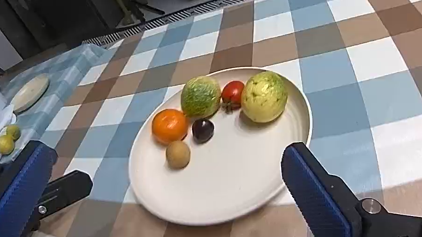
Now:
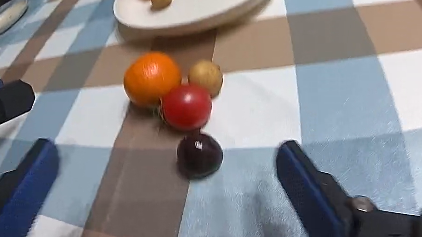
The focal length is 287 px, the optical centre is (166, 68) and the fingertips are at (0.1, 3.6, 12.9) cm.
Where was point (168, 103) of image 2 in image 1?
out of view
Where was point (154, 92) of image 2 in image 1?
out of view
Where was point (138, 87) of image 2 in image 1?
out of view
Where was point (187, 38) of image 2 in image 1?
[202, 228]
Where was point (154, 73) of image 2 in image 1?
out of view
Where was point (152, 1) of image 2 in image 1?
[169, 159]
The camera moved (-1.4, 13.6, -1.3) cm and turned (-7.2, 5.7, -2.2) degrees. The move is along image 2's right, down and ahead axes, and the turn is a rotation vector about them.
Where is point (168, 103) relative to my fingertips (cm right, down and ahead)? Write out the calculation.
In image 1: out of view, so can't triangulate
Depth by eye ≈ 18.2 cm
Right of the camera = (x - centre x) × depth / focal length = (168 - 166) × 18.2 / 287 = 0.1 cm
Down from the camera = (y - centre y) × depth / focal length = (103 - 68) × 18.2 / 287 = 2.2 cm
Offset = (right, down, depth) - fingertips = (0.1, 2.2, 18.2) - (0.1, 3.6, 12.9) = (0.0, -1.4, 5.3) cm
Would closing now pinch that exact spot? no
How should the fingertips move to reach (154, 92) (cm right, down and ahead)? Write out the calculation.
In image 1: out of view, so can't triangulate
Depth by eye ≈ 19.3 cm
Right of the camera = (x - centre x) × depth / focal length = (154 - 166) × 19.3 / 287 = -0.8 cm
Down from the camera = (y - centre y) × depth / focal length = (92 - 68) × 19.3 / 287 = 1.6 cm
Offset = (right, down, depth) - fingertips = (-0.8, 1.6, 19.3) - (0.1, 3.6, 12.9) = (-0.9, -2.0, 6.4) cm
Would closing now pinch that exact spot? no
